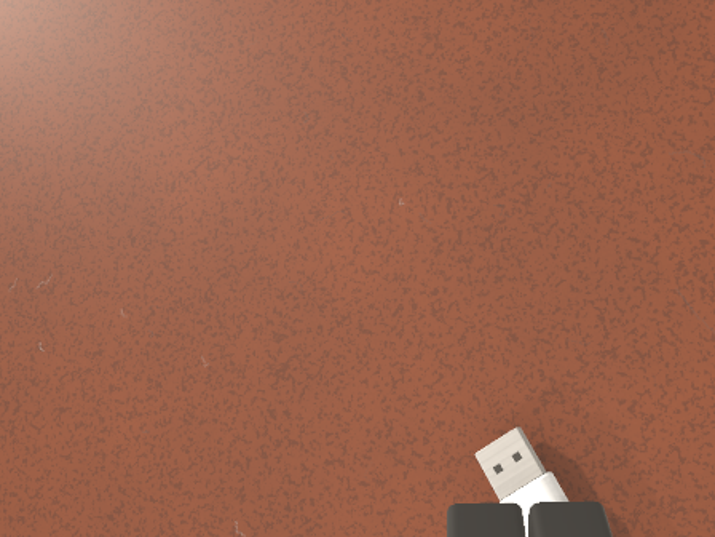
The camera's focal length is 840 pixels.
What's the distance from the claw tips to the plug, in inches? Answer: 3.3 inches
